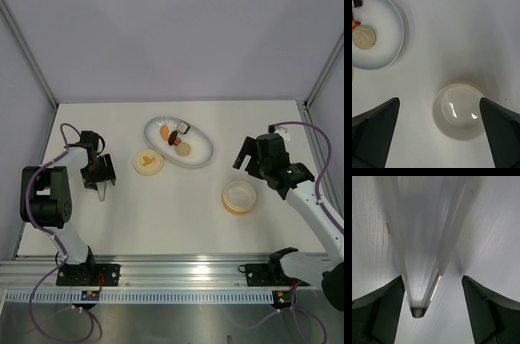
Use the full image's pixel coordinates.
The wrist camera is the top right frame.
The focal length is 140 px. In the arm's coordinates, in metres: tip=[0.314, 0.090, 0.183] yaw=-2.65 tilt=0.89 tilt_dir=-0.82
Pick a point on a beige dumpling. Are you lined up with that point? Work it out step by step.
Beige dumpling: at (363, 36)
Where the gripper would land, going straight down: (463, 89)
Error right in the picture ≈ -0.230 m
Error up in the picture ≈ 0.127 m
Picture right, in the arm's axes = (cos(yaw), sin(yaw)) = (cos(-2.65), sin(-2.65)) = (-0.882, -0.472)
Picture up, in the arm's axes = (-sin(yaw), cos(yaw)) = (0.472, -0.882)
Move = error right × picture right + error up × picture up = -0.230 × (-0.882, -0.472) + 0.127 × (0.472, -0.882) = (0.263, -0.003) m
Goal = tip + move = (0.314, 0.090) + (0.263, -0.003) = (0.577, 0.087) m
Distance to move = √(0.263² + (-0.003)²) = 0.263 m
Lined up (within 0.02 m)? 0.263 ≥ 0.02, so no
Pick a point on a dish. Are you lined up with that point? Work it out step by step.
Dish: at (392, 37)
Where the gripper would land, going straight down: (463, 89)
Error right in the picture ≈ -0.171 m
Error up in the picture ≈ 0.127 m
Picture right, in the arm's axes = (cos(yaw), sin(yaw)) = (cos(-2.65), sin(-2.65)) = (-0.882, -0.472)
Picture up, in the arm's axes = (-sin(yaw), cos(yaw)) = (0.472, -0.882)
Move = error right × picture right + error up × picture up = -0.171 × (-0.882, -0.472) + 0.127 × (0.472, -0.882) = (0.211, -0.031) m
Goal = tip + move = (0.314, 0.090) + (0.211, -0.031) = (0.525, 0.059) m
Distance to move = √(0.211² + (-0.031)²) = 0.213 m
Lined up (within 0.02 m)? 0.213 ≥ 0.02, so no
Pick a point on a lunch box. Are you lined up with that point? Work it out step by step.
Lunch box: at (459, 110)
Where the gripper would land, going straight down: (463, 89)
Error right in the picture ≈ -0.010 m
Error up in the picture ≈ -0.046 m
Picture right, in the arm's axes = (cos(yaw), sin(yaw)) = (cos(-2.65), sin(-2.65)) = (-0.882, -0.472)
Picture up, in the arm's axes = (-sin(yaw), cos(yaw)) = (0.472, -0.882)
Move = error right × picture right + error up × picture up = -0.010 × (-0.882, -0.472) + (-0.046) × (0.472, -0.882) = (-0.013, 0.045) m
Goal = tip + move = (0.314, 0.090) + (-0.013, 0.045) = (0.301, 0.135) m
Distance to move = √((-0.013)² + 0.045²) = 0.047 m
Lined up (within 0.02 m)? 0.047 ≥ 0.02, so no
